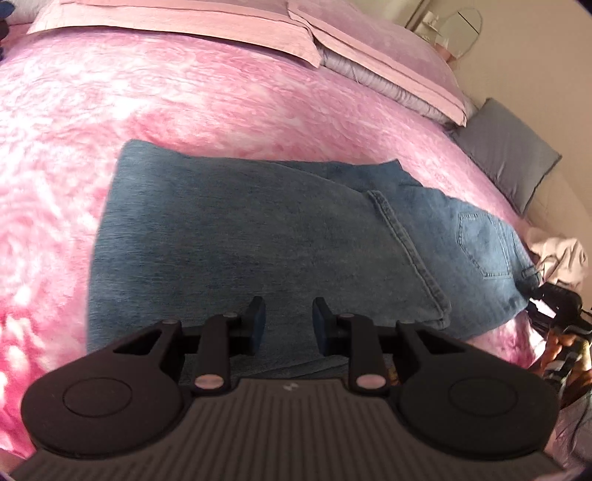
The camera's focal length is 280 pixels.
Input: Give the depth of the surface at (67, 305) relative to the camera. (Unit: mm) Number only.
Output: 123
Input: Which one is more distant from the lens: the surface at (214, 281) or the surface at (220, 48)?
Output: surface at (220, 48)
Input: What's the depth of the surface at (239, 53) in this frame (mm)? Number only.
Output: 517
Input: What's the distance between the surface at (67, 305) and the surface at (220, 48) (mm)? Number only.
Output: 599
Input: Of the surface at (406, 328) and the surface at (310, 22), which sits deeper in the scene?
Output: surface at (310, 22)
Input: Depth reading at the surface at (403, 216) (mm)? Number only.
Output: 312
